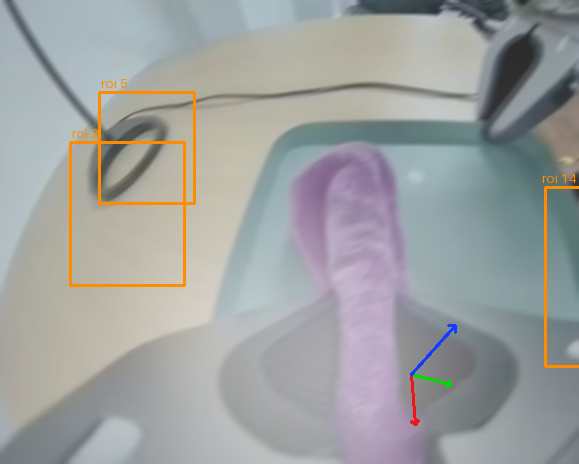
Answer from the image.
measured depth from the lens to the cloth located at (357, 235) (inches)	4.0
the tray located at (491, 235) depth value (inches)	4.1
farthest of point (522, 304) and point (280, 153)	point (280, 153)
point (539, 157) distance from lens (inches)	3.8
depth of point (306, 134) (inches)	7.1
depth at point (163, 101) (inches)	13.3
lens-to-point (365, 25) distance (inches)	10.9
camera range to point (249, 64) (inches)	12.0
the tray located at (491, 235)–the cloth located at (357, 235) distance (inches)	3.8
